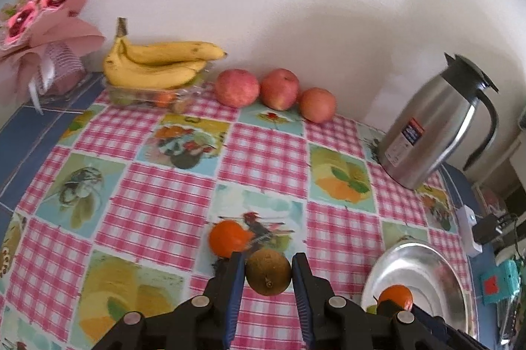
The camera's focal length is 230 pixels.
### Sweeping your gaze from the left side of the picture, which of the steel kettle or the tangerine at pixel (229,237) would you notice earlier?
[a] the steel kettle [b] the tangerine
[b] the tangerine

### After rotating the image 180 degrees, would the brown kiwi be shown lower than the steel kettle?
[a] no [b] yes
[a] no

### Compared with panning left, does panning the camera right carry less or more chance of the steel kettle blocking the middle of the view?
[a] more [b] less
[a] more

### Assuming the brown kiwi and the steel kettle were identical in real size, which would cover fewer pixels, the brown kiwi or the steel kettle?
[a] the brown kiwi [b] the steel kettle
[b] the steel kettle

